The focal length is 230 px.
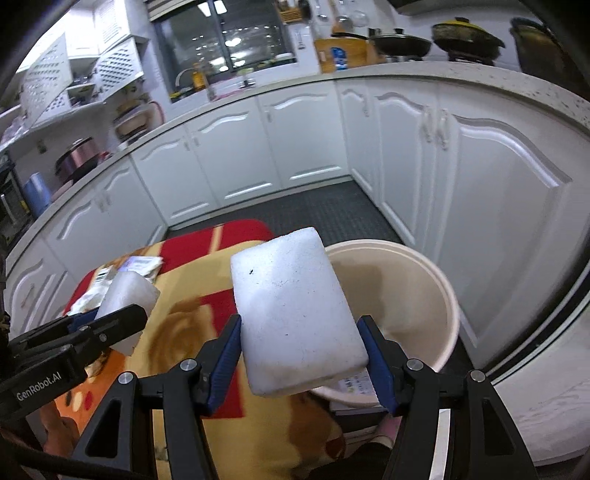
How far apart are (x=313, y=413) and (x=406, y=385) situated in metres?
0.297

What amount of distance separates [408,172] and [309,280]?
744 mm

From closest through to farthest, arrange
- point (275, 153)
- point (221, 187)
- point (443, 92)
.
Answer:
point (443, 92)
point (275, 153)
point (221, 187)

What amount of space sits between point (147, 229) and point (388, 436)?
1.620 m

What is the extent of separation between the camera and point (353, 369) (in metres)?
0.089

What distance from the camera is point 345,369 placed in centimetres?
8.9

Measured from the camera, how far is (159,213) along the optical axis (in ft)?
4.669

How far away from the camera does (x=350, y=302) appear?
18.18 inches

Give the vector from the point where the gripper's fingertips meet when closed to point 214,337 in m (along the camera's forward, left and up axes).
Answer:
(0.099, 0.091, -0.046)

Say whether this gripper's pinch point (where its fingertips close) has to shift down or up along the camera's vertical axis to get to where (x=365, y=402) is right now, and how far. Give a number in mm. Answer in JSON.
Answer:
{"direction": "down", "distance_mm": 112}

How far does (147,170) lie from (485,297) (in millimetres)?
1797

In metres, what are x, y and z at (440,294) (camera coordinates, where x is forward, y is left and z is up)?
(0.288, -0.212, -0.047)

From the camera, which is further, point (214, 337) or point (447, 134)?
point (447, 134)

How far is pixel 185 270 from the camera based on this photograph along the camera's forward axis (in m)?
0.322

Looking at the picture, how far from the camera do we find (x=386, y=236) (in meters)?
1.004

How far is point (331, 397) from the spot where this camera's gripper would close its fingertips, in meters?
0.143

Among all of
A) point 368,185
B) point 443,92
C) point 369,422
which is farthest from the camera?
point 368,185

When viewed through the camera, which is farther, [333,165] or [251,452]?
[333,165]

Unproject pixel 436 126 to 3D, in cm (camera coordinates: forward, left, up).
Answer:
(42.1, -35.2, 34.3)

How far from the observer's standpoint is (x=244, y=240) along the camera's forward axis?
13.46 inches

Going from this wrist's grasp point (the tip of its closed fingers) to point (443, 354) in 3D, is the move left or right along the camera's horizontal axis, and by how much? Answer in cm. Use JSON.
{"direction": "right", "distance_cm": 17.1}

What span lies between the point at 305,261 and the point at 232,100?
131.5 cm

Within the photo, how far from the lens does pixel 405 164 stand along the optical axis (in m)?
0.670

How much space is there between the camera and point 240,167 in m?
1.312

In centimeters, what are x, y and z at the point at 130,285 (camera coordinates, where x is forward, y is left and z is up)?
(12.8, 11.7, -1.6)

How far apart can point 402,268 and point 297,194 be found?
4.029 ft

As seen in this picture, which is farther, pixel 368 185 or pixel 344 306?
pixel 368 185
